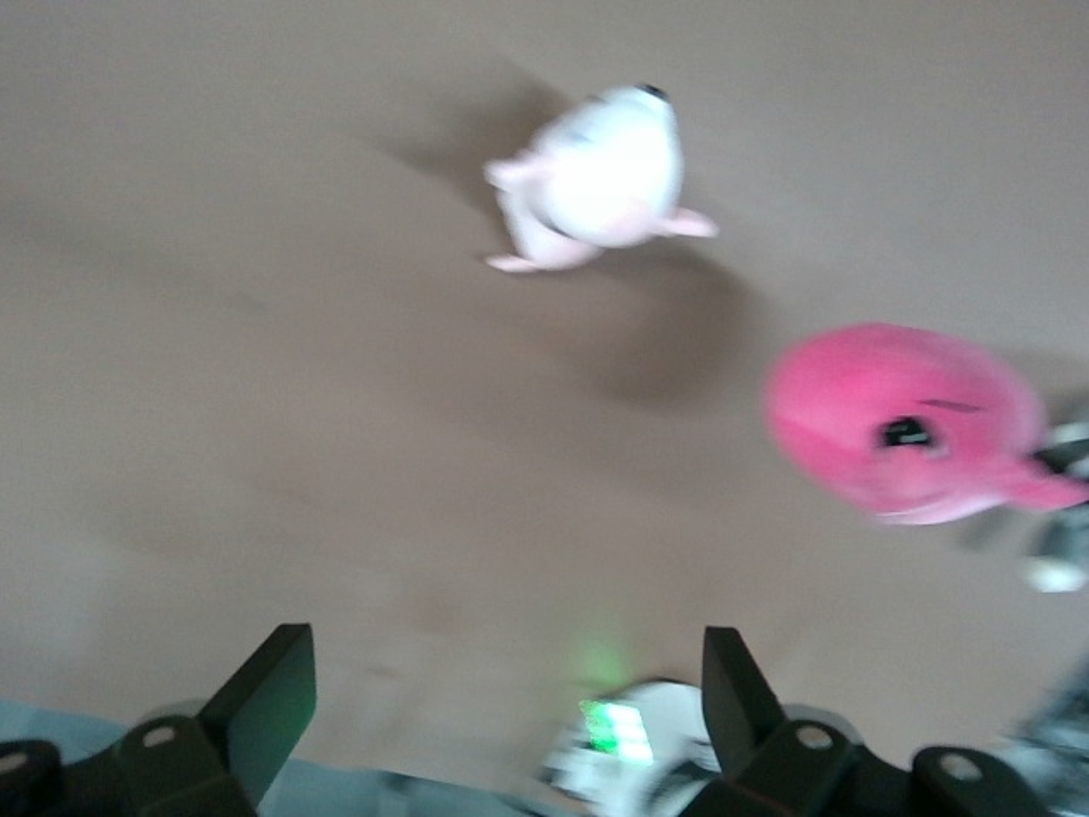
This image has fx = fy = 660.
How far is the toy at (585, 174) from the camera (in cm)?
44.9
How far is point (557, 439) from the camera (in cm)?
68.9
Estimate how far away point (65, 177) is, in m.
0.511
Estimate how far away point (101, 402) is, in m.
0.582
